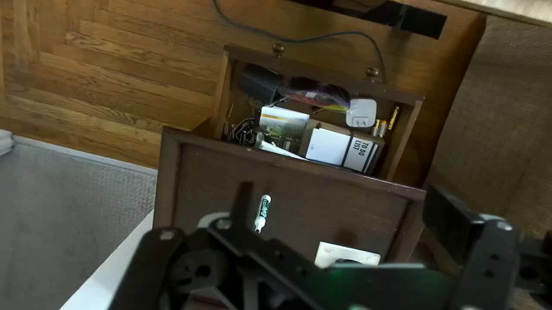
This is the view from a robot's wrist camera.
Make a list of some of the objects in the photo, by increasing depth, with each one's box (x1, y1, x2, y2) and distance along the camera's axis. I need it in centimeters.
1. wooden drawer: [154, 127, 425, 261]; 61.4 cm
2. green white marker: [254, 195, 271, 233]; 62.1 cm
3. white power adapter: [346, 99, 377, 127]; 63.7 cm
4. white card: [306, 128, 350, 165]; 64.3 cm
5. green white booklet: [259, 107, 309, 154]; 66.7 cm
6. wooden drawer: [204, 46, 423, 180]; 67.2 cm
7. black cable: [229, 118, 256, 145]; 67.7 cm

